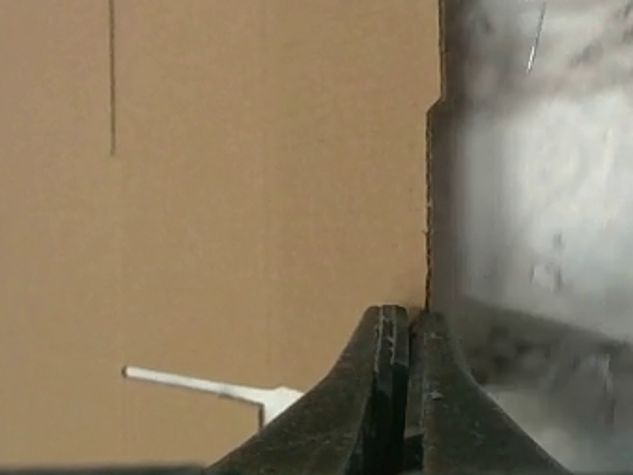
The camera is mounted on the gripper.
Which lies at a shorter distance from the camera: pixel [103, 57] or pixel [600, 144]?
pixel [600, 144]
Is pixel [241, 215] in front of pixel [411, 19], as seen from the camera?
no
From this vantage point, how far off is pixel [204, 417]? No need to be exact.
22 cm
